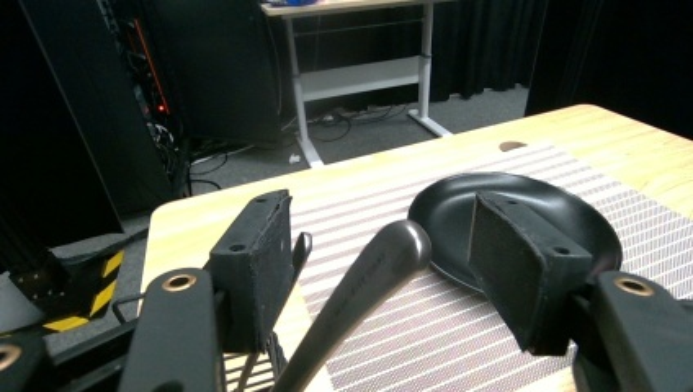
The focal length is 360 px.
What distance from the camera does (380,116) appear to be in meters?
2.217

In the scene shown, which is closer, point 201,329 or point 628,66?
point 201,329

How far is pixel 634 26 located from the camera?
1.264 meters

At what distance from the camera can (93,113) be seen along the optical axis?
1.181 m

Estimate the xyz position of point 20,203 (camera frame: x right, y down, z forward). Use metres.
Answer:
(-0.995, 0.019, 1.071)

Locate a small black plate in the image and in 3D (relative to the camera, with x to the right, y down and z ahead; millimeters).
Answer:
(532, 191), at (228, -7, 438)

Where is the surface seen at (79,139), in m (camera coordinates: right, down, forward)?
(-0.812, -0.174, 1.065)

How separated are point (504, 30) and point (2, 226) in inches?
103.91

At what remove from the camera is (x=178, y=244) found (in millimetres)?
427

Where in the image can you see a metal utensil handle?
(360, 286)

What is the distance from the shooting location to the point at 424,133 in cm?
200.9

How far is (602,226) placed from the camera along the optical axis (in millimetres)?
373

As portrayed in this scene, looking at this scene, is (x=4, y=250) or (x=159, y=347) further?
(x=4, y=250)

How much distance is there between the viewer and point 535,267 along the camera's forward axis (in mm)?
73

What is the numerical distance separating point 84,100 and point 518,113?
2.179 meters

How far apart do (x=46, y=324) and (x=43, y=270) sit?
162 millimetres

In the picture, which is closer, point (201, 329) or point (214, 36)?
point (201, 329)

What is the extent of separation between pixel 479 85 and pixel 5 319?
8.605ft

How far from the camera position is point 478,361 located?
289 mm
